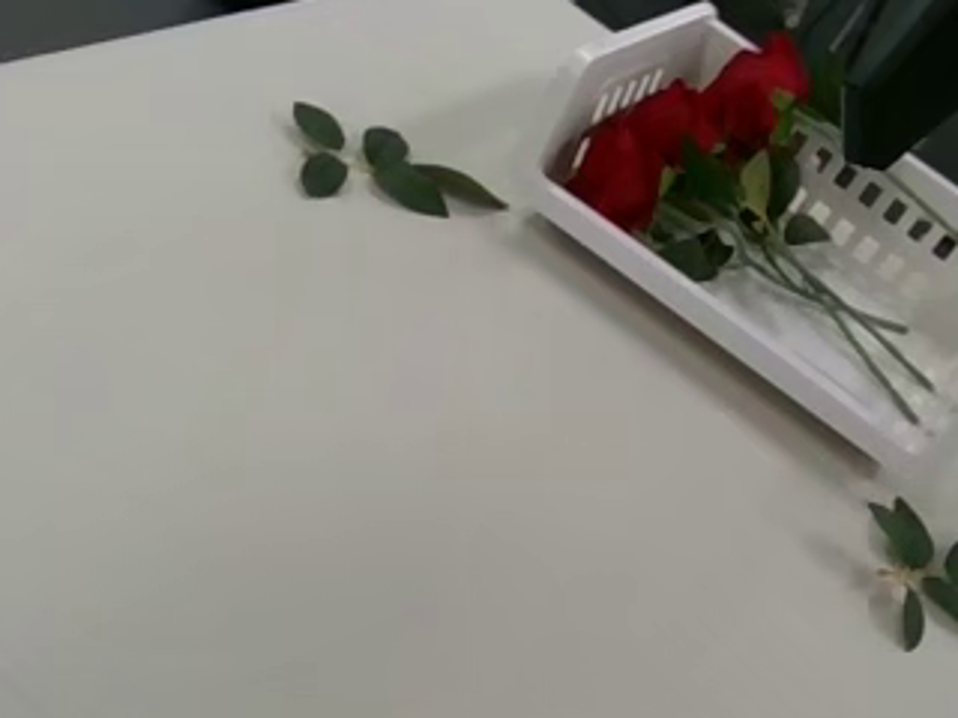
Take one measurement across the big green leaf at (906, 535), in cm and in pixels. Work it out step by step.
True span ≈ 4.1 cm
Edges: (892, 507), (921, 566)
Span in the image = √((921 - 892)² + (566 - 507)²) = 66 px
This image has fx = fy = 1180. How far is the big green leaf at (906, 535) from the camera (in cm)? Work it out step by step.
Distance = focal length · true span / span in the image = 1180 · 4.1 / 66 = 73.3 cm
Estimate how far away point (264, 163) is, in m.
0.749
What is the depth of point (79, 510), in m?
0.509
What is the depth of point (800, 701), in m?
0.619
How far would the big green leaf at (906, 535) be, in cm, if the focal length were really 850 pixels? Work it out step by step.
Distance = focal length · true span / span in the image = 850 · 4.1 / 66 = 52.8 cm
